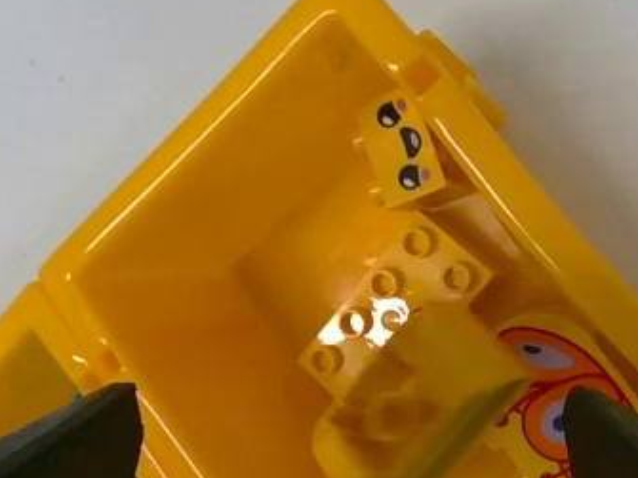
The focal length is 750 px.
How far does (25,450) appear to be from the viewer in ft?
0.354

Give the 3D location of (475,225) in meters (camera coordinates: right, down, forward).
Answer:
(0.048, -0.004, 0.226)

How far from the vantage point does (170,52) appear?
28.8 centimetres

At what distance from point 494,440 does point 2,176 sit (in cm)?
22.9

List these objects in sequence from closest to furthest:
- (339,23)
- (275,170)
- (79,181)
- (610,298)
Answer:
(610,298)
(339,23)
(275,170)
(79,181)

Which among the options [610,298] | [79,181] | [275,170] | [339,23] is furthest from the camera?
[79,181]

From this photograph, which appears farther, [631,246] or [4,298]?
[4,298]

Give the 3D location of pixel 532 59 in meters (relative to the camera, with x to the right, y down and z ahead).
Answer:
(0.067, -0.056, 0.234)

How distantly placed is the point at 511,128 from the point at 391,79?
79mm

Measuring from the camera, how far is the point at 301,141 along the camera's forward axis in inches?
8.49

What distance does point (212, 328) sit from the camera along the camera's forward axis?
0.240 metres

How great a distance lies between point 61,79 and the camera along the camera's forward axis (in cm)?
30.9

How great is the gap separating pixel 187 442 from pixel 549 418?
0.320 feet

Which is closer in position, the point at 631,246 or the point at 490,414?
the point at 490,414

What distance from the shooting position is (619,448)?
11.0cm

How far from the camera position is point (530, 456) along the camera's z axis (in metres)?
0.200

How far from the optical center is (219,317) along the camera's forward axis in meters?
0.248

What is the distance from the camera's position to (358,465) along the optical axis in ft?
0.638

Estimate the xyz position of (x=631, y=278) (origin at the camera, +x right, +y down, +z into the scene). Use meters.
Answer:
(0.095, 0.012, 0.221)

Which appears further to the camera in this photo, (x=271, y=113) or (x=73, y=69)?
(x=73, y=69)

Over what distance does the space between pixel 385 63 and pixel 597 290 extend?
6.8 centimetres

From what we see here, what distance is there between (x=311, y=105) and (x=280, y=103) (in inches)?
0.43

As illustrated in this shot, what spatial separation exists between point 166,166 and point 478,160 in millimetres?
80
